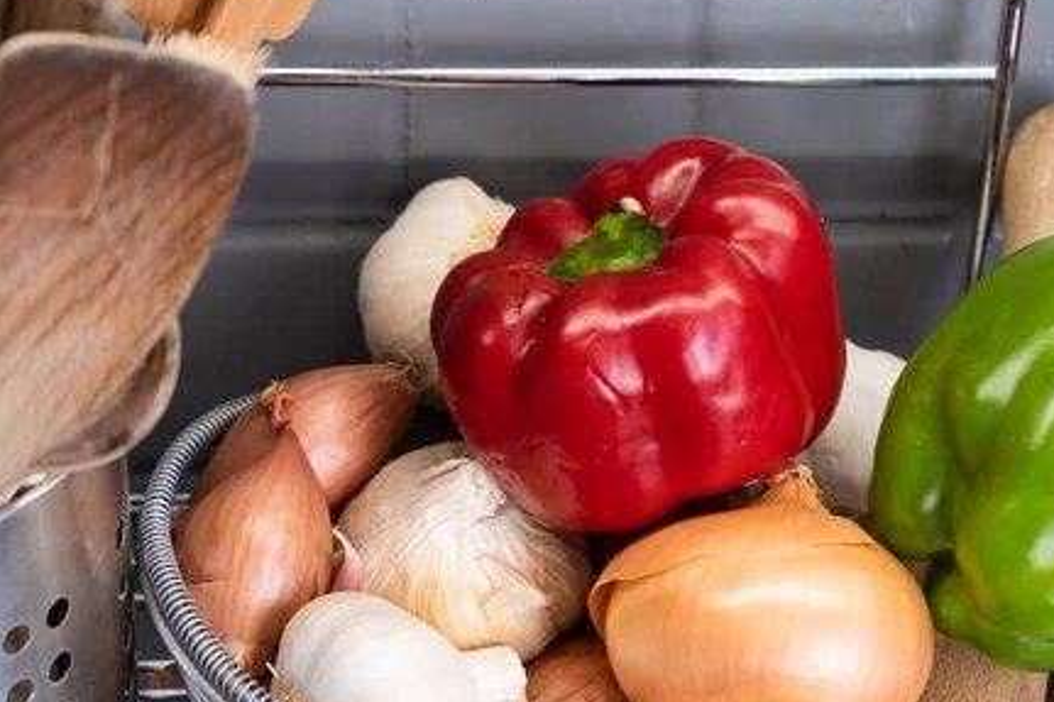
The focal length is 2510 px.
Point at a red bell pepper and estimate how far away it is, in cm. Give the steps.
Pixel: (644, 338)
Opposite edges: (468, 441), (820, 231)
Size in pixels = sqrt((820 - 468)^2 + (441 - 231)^2) = 410 px
Real size: about 9.2 cm
Distance = focal length * real size / size in pixels = 2510 * 9.2 / 410 = 56.3 cm
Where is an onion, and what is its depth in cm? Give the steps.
Pixel: (766, 632)
Opposite edges: (590, 602), (930, 659)
Size in pixels = sqrt((930 - 590)^2 + (659 - 602)^2) = 345 px
Real size: about 7.3 cm
Distance = focal length * real size / size in pixels = 2510 * 7.3 / 345 = 53.1 cm
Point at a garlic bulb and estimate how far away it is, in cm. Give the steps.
Pixel: (465, 554)
Opposite edges: (363, 490), (575, 620)
Size in pixels = sqrt((575 - 363)^2 + (620 - 490)^2) = 249 px
Real size: about 5.7 cm
Distance = focal length * real size / size in pixels = 2510 * 5.7 / 249 = 57.5 cm
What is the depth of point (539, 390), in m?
0.56
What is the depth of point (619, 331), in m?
0.55
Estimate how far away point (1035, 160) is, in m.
0.63
